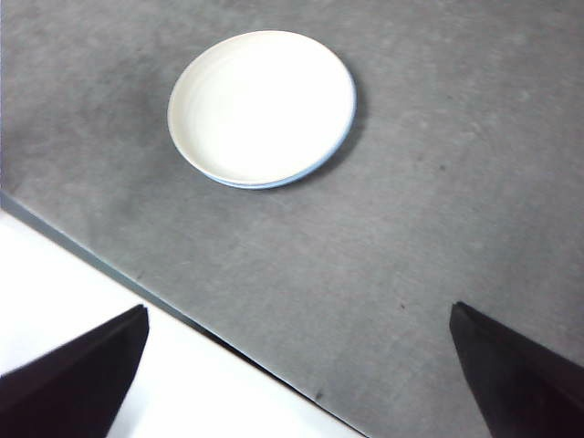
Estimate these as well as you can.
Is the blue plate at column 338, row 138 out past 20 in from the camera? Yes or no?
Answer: No
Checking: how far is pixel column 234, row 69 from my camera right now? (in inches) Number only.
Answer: 19.5
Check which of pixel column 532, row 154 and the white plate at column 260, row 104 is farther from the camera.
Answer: white plate at column 260, row 104
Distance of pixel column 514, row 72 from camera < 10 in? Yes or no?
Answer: No
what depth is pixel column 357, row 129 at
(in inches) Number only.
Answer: 17.9
